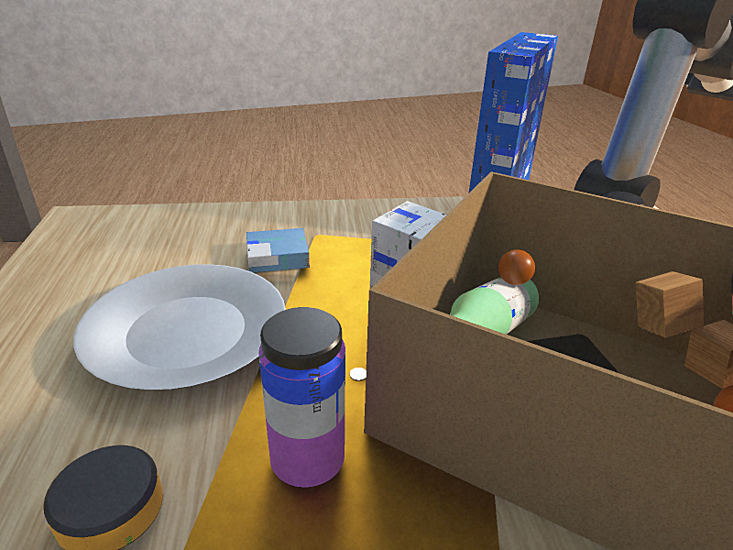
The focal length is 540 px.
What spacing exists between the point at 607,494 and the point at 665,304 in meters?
0.20

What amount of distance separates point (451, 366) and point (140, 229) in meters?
0.63

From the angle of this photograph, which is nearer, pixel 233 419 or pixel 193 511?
pixel 193 511

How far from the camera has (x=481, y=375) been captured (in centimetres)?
42.1

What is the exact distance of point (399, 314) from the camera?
435 mm

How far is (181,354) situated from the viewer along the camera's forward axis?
2.027ft

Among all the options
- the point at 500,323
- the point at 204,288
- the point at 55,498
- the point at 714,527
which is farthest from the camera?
the point at 204,288

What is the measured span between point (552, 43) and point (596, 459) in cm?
63.7

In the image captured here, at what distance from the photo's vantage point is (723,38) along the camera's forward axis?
724mm

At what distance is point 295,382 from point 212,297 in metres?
0.34

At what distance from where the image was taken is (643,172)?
0.75 meters

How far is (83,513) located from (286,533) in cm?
15.6

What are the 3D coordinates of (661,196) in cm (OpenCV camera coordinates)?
(141.3, -37.5, 259.3)

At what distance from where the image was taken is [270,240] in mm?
793

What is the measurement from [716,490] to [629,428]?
66 millimetres

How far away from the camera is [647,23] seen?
688 mm

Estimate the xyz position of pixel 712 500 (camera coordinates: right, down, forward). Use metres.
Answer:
(0.235, 0.153, 0.369)

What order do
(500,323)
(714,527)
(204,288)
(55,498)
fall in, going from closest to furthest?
(714,527), (55,498), (500,323), (204,288)

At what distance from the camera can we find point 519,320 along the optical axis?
23.75 inches

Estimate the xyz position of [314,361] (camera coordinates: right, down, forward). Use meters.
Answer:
(-0.038, 0.064, 0.400)

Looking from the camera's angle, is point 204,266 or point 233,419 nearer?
point 233,419

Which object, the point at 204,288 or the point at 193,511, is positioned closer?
the point at 193,511

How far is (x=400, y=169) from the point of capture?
279.5cm
